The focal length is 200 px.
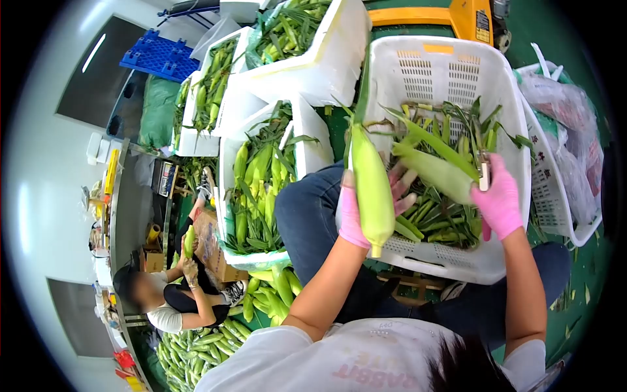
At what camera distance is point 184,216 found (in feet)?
5.754

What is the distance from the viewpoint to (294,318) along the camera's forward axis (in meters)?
0.333

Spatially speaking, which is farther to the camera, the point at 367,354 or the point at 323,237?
the point at 323,237

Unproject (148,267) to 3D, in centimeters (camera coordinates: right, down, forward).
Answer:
(-159.9, 73.9, 139.3)

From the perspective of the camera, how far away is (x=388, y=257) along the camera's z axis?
16.01 inches

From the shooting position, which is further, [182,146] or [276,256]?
[182,146]

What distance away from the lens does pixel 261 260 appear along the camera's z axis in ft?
2.109

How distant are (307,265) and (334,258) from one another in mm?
99

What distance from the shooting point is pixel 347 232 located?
0.347 m

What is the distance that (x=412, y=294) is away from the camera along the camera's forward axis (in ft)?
2.119

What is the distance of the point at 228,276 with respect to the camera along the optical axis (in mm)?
956

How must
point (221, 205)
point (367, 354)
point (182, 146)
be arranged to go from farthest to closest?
point (182, 146) > point (221, 205) > point (367, 354)

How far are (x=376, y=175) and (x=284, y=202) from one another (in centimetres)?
22.2

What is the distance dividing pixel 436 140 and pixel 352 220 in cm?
19.5

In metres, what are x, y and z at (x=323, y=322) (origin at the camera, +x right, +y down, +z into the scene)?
(0.026, 0.258, 0.338)

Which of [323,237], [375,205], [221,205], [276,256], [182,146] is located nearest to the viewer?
[375,205]

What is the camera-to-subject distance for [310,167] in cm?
61.9

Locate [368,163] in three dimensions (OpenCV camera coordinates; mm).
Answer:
(96, -48, 317)

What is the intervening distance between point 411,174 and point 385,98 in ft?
1.451

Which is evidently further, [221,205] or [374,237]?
[221,205]

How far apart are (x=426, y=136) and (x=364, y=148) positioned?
11.1cm

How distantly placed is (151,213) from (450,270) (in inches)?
115.29

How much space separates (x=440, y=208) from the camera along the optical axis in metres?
0.565
